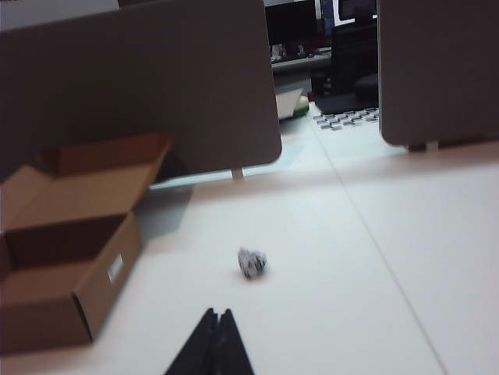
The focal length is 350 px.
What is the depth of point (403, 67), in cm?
65.7
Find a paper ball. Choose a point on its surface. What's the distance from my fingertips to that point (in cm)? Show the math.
Where the fingertips would meet: pixel (220, 324), depth ~ 9.6 cm
Paper ball: pixel (251, 263), depth ~ 42.8 cm
Forward = object depth - fingertip depth = 42.8 - 9.6 = 33.2 cm
Right of the fingertips ~ 0.6 cm
Down from the fingertips ~ 5.6 cm
Total distance = sqrt(forward**2 + right**2 + down**2) = sqrt(33.2**2 + 0.6**2 + 5.6**2) = 33.7 cm
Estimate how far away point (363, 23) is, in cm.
268.4
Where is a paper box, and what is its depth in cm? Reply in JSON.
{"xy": [71, 250], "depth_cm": 54.0}
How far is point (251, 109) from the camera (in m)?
0.688
